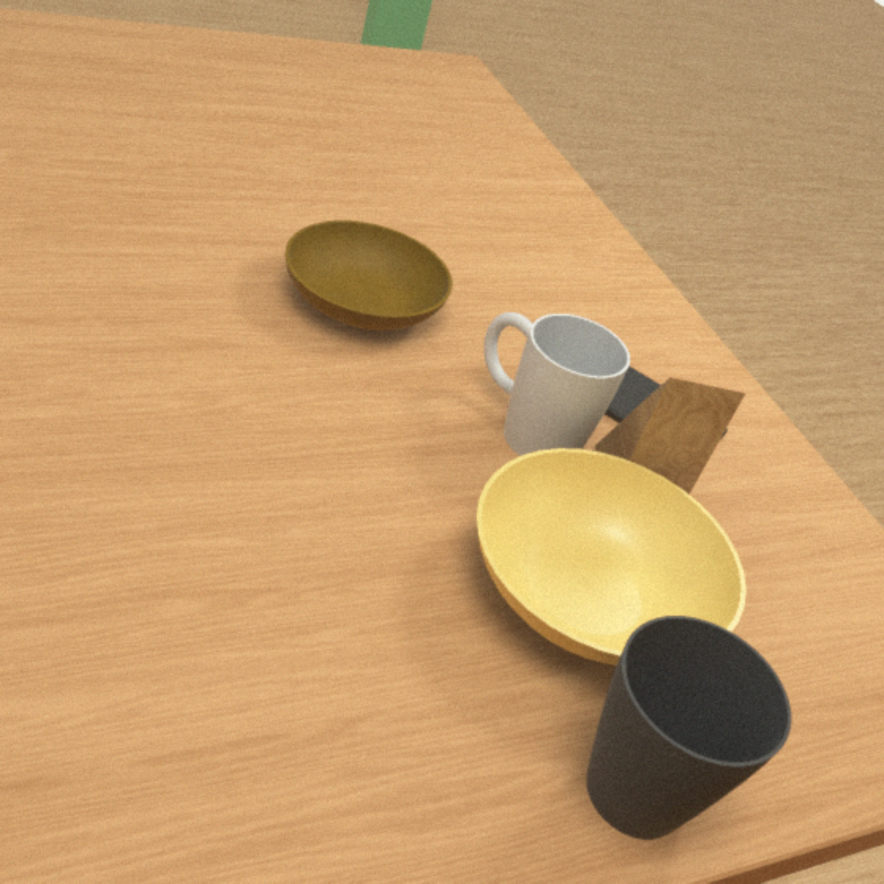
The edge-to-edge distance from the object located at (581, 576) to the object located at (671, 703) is 15 millimetres.
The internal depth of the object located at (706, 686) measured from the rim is 89 millimetres.
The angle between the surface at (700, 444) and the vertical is 0°.
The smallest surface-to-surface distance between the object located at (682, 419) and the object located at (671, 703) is 176 millimetres.
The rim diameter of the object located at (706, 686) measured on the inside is 81 millimetres.
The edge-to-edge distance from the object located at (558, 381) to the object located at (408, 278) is 52 millimetres.
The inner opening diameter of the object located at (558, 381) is 67 millimetres.
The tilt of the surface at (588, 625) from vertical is 89°.
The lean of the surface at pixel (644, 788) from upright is 9°.
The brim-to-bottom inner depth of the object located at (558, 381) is 85 millimetres.
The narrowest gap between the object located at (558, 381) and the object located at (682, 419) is 11 millimetres.
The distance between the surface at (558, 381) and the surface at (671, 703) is 227 millimetres.
